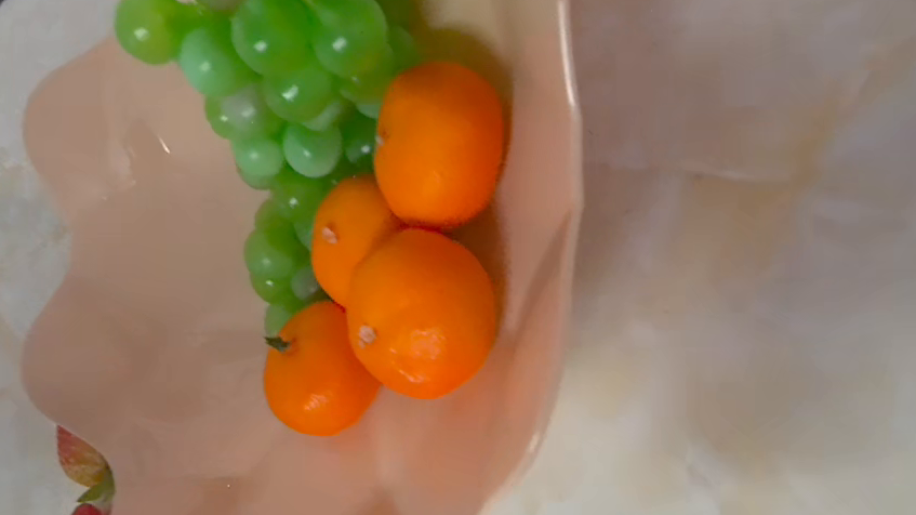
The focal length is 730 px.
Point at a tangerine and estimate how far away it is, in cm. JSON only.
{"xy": [439, 115], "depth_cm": 18.9}
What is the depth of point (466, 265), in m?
0.195
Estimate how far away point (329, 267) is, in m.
0.234
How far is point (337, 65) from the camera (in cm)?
18.1
